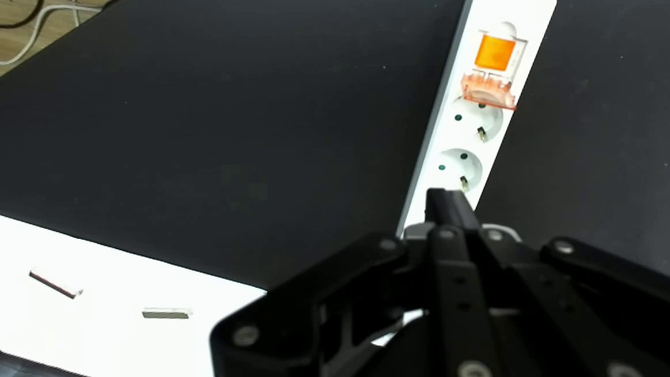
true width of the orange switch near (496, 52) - 2.2cm
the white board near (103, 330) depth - 47.2cm
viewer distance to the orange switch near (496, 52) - 27.3cm
